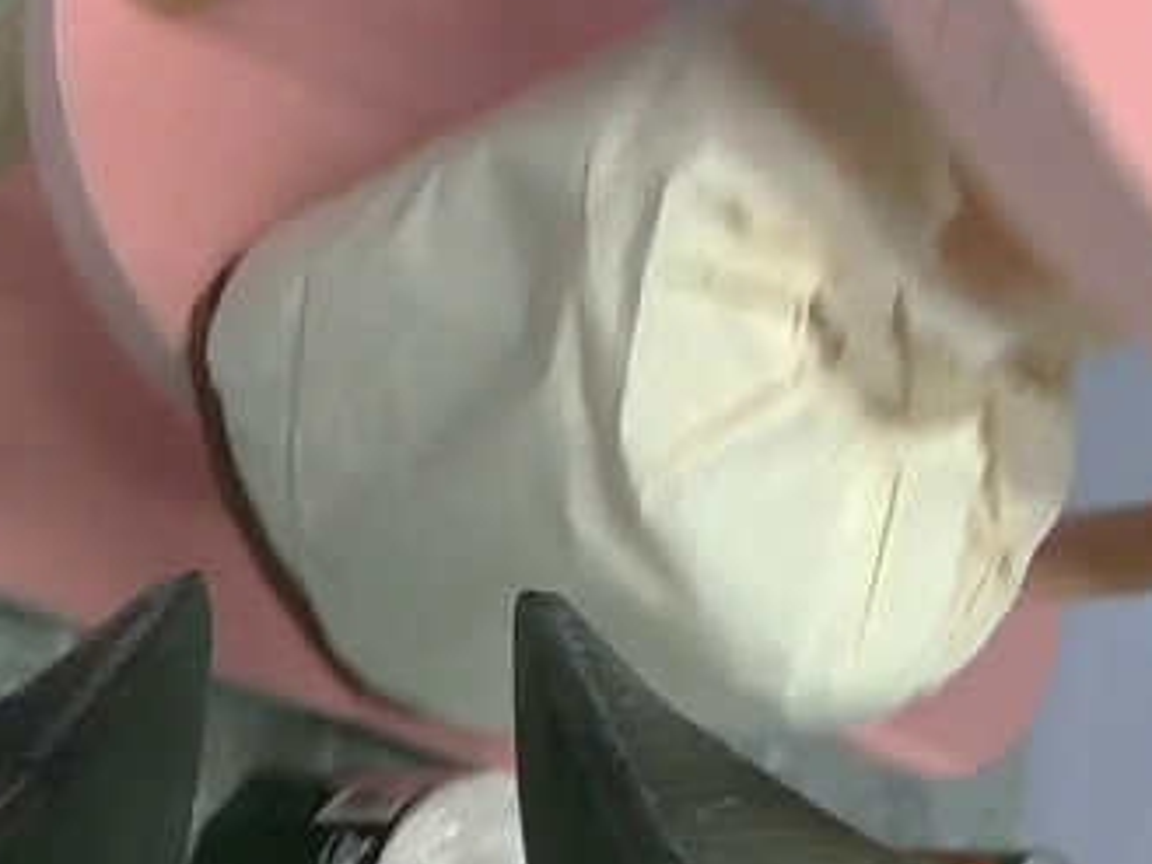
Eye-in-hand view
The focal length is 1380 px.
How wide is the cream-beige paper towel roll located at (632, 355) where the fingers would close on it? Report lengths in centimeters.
Around 11.7 cm, I'd say.
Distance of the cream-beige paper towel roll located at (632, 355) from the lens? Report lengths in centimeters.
Roughly 17.8 cm.
